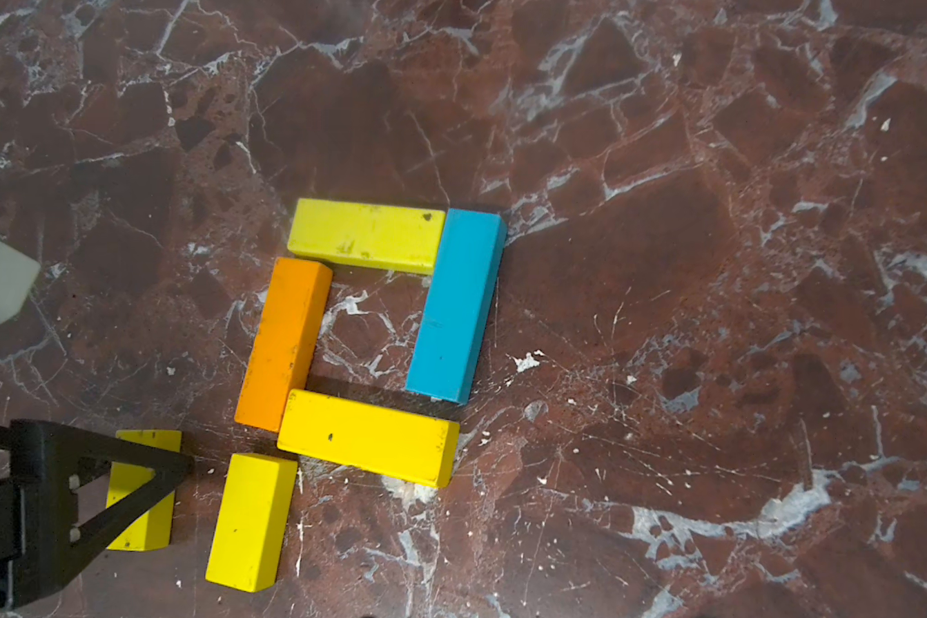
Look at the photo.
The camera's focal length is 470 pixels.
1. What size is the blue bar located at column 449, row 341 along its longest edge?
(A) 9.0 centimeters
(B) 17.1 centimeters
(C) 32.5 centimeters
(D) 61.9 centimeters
(A)
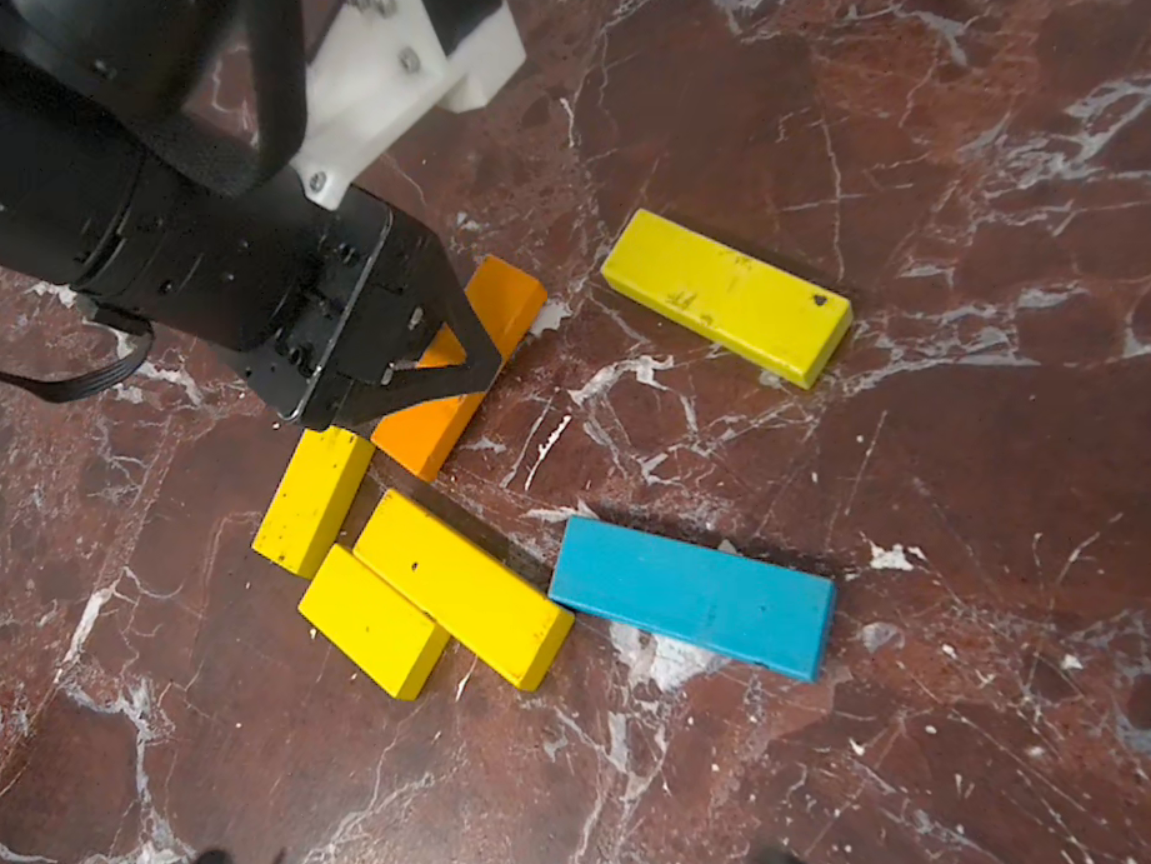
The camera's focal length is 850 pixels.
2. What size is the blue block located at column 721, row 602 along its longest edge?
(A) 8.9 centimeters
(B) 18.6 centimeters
(A)
